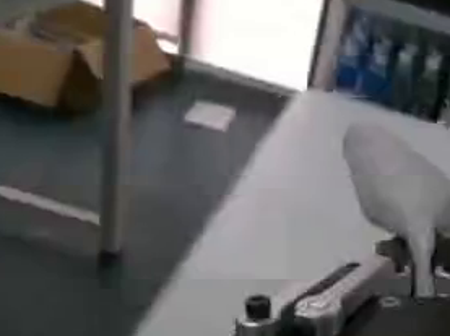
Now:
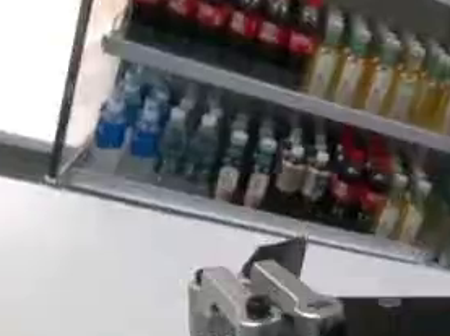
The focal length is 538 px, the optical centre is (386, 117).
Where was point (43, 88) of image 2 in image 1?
[279, 39]
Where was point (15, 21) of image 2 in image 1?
out of view
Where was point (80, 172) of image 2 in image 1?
hidden
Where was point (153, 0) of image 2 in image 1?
out of view
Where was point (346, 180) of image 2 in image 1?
out of view
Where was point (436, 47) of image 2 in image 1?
out of view
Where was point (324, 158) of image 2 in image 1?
out of view
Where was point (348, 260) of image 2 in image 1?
out of view
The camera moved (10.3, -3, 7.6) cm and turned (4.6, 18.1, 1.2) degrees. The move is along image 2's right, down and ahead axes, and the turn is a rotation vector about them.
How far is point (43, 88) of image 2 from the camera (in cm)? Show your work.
Same point in image 1: (279, 39)
Lens distortion: too large to triangulate
Estimated depth ≈ 176.2 cm
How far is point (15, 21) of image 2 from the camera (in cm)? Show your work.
Same point in image 1: out of view, so can't triangulate
Estimated depth ≈ 168.1 cm
